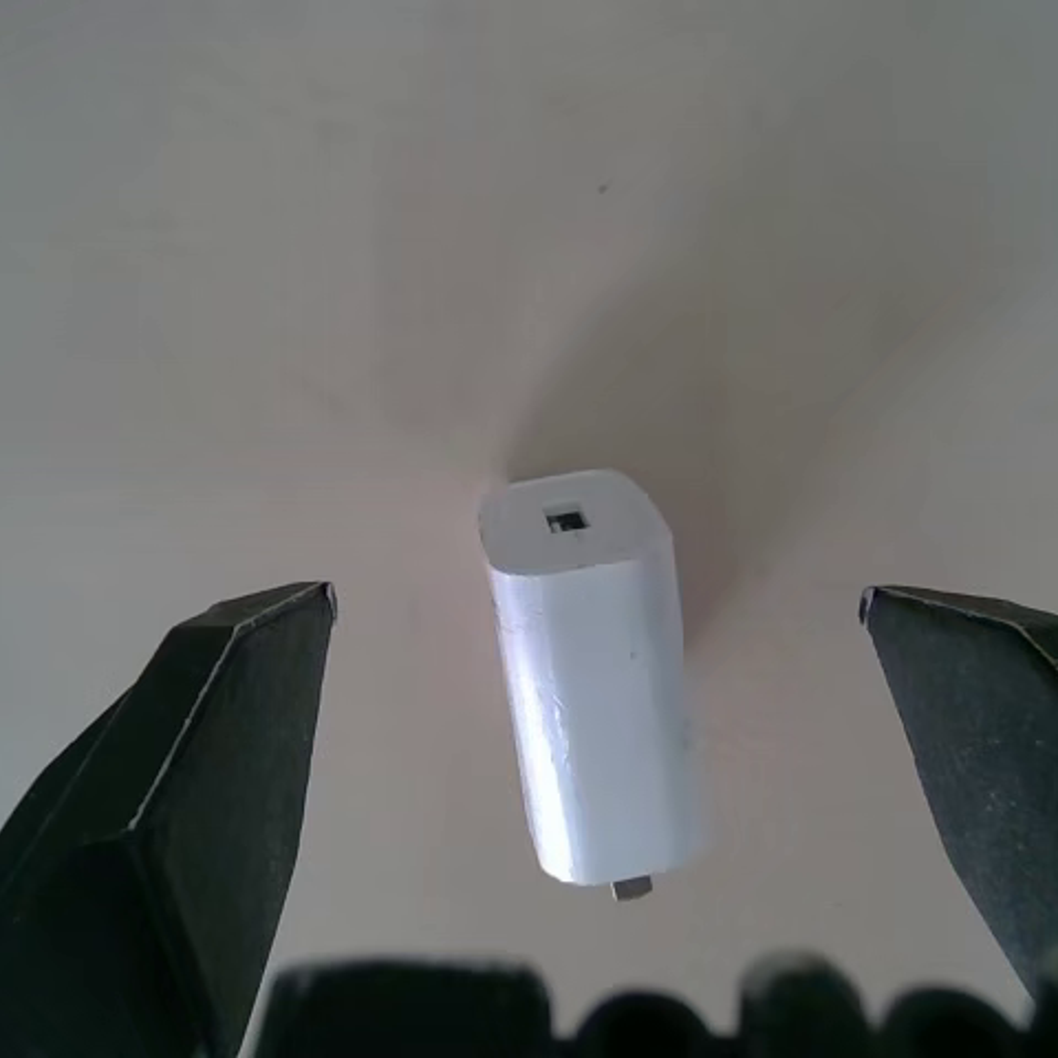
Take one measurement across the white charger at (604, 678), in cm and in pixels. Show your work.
Real size ~ 2.2 cm
Endpoints: (508, 695), (682, 666)
Apparent size = sqrt((682 - 508)**2 + (695 - 666)**2) = 176 px
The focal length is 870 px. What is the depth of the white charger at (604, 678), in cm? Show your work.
Depth = focal length * real size / apparent size = 870 * 2.2 / 176 = 10.9 cm
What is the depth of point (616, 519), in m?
0.11
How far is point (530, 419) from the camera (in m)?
0.13
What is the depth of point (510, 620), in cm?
10.6
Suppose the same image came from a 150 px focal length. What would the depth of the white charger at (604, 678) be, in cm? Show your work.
Depth = focal length * real size / apparent size = 150 * 2.2 / 176 = 1.9 cm
